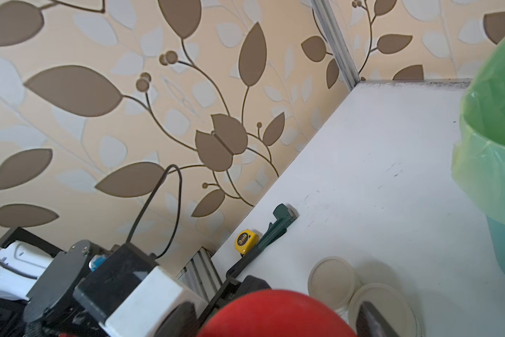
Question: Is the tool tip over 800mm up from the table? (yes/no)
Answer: No.

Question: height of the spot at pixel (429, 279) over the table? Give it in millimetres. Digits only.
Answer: 0

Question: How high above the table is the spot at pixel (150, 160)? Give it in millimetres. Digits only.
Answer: 275

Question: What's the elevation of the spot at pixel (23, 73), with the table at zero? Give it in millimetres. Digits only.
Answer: 542

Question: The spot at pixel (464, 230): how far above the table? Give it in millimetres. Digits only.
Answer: 0

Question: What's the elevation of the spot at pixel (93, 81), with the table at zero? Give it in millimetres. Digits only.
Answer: 463

